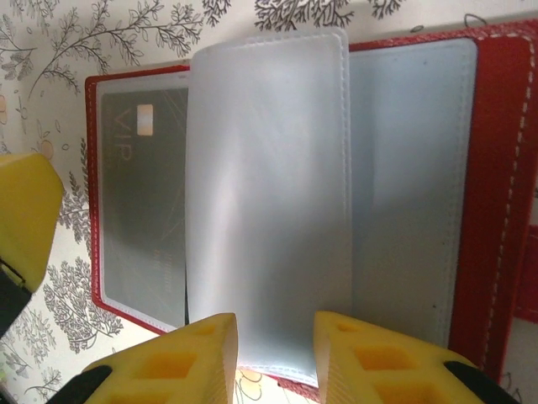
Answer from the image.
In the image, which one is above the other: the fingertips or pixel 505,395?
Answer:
The fingertips
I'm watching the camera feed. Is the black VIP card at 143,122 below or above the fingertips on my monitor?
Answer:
Above
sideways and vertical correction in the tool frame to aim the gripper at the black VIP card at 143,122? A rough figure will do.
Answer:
5 centimeters left and 5 centimeters up
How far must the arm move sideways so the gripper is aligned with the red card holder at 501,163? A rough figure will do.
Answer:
5 centimeters right
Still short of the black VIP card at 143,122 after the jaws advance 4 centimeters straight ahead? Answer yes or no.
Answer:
Yes
